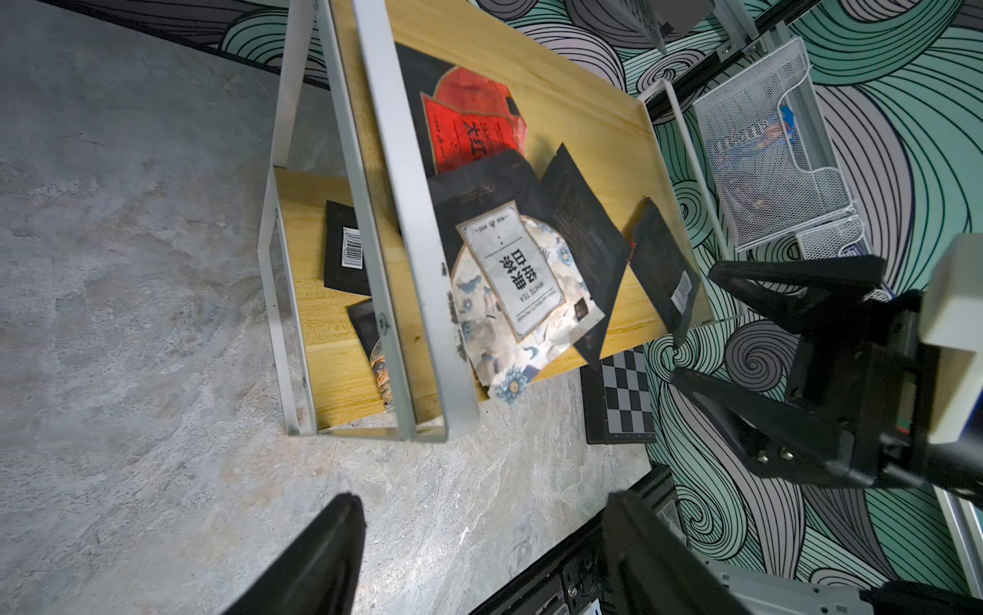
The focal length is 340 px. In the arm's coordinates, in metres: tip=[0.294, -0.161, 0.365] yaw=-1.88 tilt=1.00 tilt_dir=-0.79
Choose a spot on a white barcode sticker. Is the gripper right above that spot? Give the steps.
White barcode sticker: at (684, 287)
Spot straight below the gripper: (288, 471)
Gap right in the image ≈ 0.211 m
Gap up in the image ≈ 0.131 m
Image right, in the arm's axes = (cos(yaw), sin(yaw)) = (cos(-1.88), sin(-1.88)) = (-0.304, -0.953)
Image up, in the arm's axes = (-sin(yaw), cos(yaw)) = (0.953, -0.304)
Move = gap right × image right + gap up × image up = 0.211 × (-0.304, -0.953) + 0.131 × (0.953, -0.304) = (0.061, -0.241) m
Goal = tip + move = (0.294, -0.161) + (0.061, -0.241) = (0.355, -0.402) m
Distance to move = √(0.061² + (-0.241)²) = 0.249 m
Lined up (within 0.02 m)? 0.249 ≥ 0.02, so no
